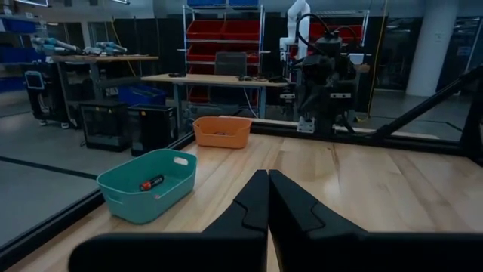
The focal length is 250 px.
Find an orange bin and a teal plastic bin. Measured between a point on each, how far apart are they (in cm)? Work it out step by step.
Orange bin: pixel (227, 127), depth ≈ 72.1 cm
Teal plastic bin: pixel (138, 206), depth ≈ 34.9 cm
Gap across the image ≈ 16.7 cm
Depth gap = 72.1 − 34.9 = 37.2 cm
Distance = √(gap across the image² + depth gap²) = √(16.7² + 37.2²) = 40.8 cm
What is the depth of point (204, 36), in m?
3.710
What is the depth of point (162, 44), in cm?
405.6
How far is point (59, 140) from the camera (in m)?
2.986
